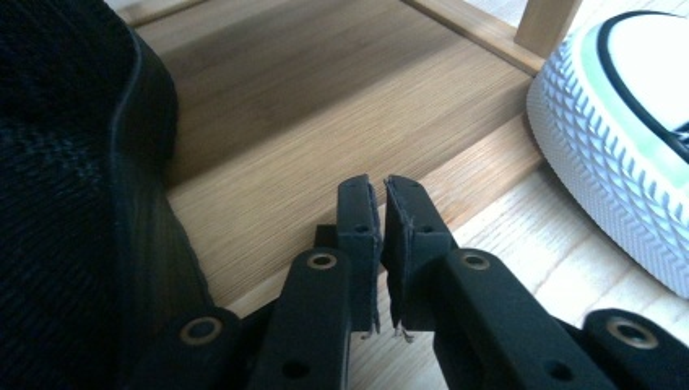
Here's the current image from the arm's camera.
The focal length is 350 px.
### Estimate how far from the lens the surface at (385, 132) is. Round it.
From the lens, the surface at (385, 132) is about 15 centimetres away.

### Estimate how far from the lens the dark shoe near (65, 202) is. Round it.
From the lens, the dark shoe near (65, 202) is about 7 centimetres away.

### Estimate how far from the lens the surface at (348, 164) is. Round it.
From the lens, the surface at (348, 164) is about 14 centimetres away.

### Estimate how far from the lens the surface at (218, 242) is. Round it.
From the lens, the surface at (218, 242) is about 13 centimetres away.

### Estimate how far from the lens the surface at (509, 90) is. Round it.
From the lens, the surface at (509, 90) is about 16 centimetres away.

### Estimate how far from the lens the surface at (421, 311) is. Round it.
From the lens, the surface at (421, 311) is about 8 centimetres away.

